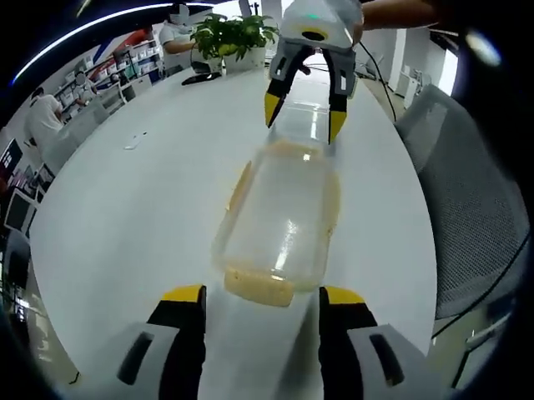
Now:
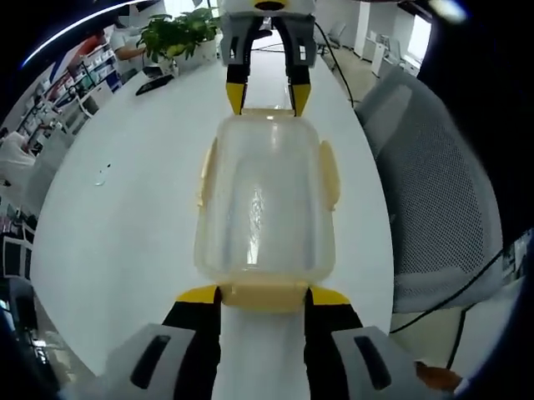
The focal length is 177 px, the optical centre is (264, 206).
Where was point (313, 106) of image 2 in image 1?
[358, 115]
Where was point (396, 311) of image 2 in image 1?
[439, 323]
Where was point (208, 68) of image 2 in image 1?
[254, 74]
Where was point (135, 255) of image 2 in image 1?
[149, 220]
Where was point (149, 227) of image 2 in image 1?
[175, 193]
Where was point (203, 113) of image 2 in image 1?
[251, 105]
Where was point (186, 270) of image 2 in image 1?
[210, 245]
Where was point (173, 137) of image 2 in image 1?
[218, 118]
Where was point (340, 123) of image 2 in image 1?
[384, 133]
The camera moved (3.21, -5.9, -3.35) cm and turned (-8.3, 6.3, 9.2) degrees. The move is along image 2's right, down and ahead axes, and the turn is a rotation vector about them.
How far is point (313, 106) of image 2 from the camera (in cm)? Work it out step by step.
In image 1: (358, 115)
Lens distortion: too large to triangulate
Estimated depth ≈ 34.7 cm
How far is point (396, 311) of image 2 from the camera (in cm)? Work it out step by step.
In image 1: (439, 323)
Lens distortion: too large to triangulate
Estimated depth ≈ 16.6 cm
